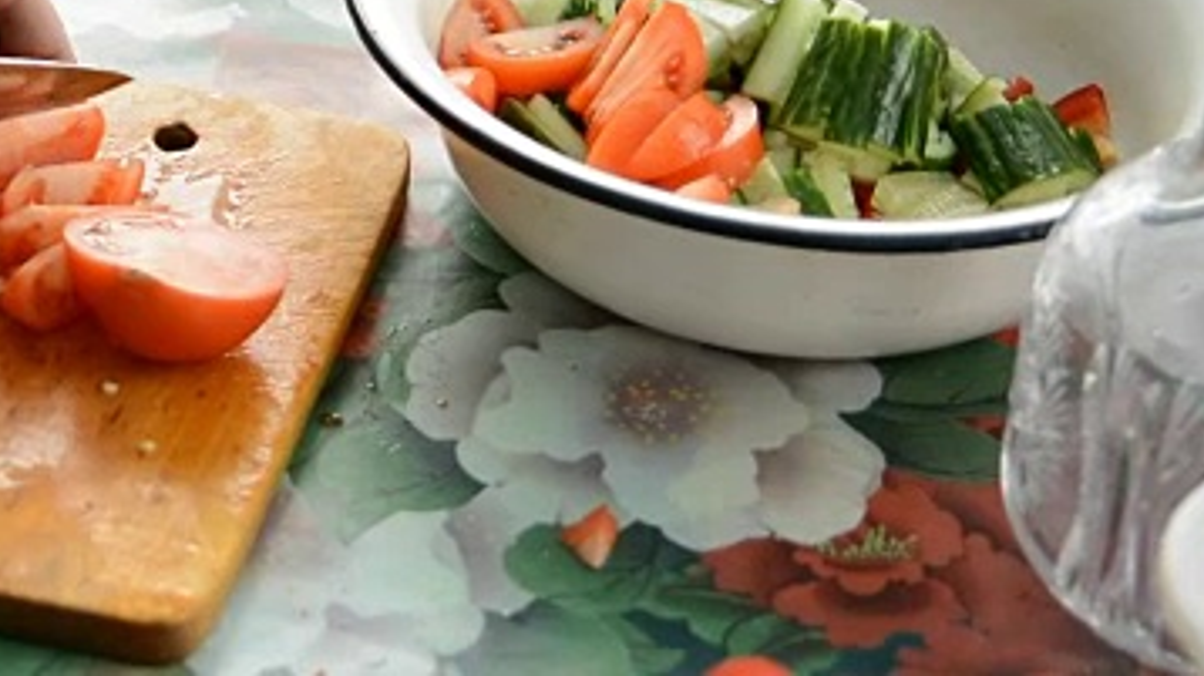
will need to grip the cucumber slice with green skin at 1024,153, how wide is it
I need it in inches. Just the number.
1.4
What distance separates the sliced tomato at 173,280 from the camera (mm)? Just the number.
1123
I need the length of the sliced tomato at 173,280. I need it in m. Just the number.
0.066
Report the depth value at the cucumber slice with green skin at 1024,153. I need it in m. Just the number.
1.165
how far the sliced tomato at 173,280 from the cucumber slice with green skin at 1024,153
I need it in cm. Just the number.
27.3
